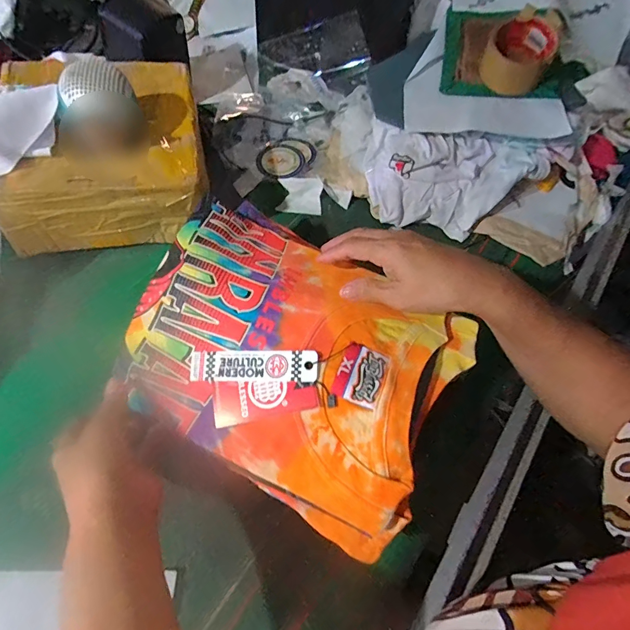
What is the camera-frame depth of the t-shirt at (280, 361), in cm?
36.7
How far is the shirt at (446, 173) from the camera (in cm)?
56.1
